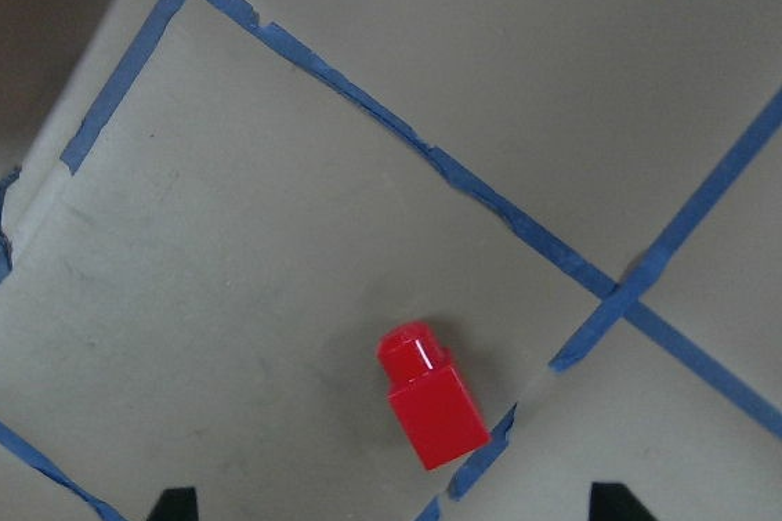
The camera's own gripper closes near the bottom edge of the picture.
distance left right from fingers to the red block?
It's 0.9 inches to the right.
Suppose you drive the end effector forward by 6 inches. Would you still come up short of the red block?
No
